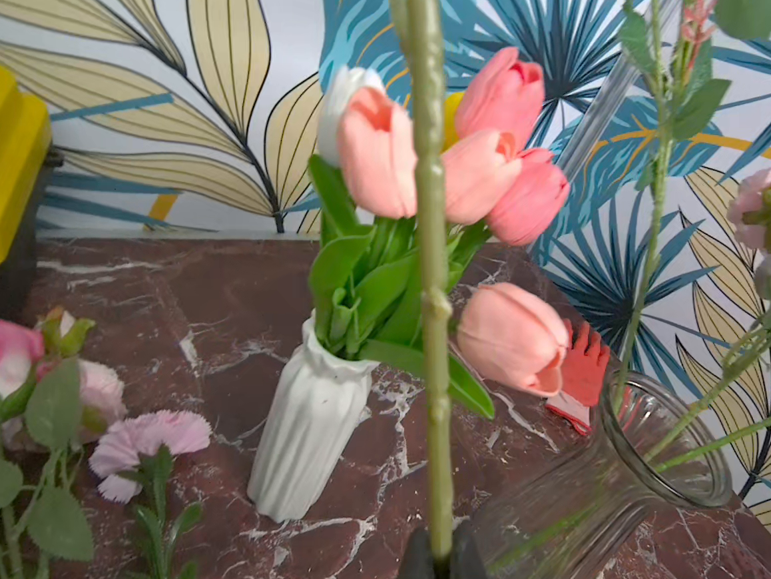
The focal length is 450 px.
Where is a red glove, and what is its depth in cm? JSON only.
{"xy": [576, 399], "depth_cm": 63.5}
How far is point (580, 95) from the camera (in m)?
0.817
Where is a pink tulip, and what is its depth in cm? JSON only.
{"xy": [514, 338], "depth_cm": 16.1}
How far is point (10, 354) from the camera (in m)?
0.280
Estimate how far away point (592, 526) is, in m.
0.319
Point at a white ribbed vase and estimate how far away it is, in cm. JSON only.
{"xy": [323, 385], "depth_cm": 27.8}
